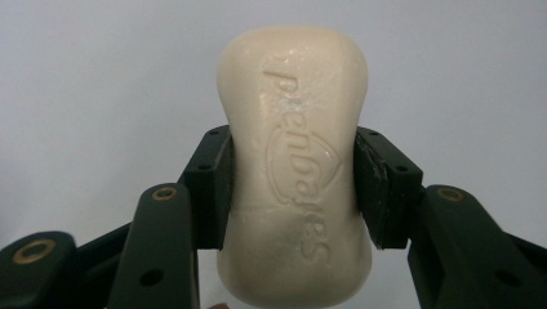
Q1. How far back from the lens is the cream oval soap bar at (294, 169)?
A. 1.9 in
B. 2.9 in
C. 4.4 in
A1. B

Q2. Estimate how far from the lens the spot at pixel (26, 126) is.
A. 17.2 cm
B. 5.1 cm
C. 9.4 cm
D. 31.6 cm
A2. A

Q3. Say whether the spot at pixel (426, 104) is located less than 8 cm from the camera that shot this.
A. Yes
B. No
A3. B

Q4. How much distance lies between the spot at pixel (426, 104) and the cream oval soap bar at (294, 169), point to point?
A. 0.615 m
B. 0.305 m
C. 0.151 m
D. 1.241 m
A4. C

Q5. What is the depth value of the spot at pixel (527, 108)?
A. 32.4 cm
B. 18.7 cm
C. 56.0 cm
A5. B

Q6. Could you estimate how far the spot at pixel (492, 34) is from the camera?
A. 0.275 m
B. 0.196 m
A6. B

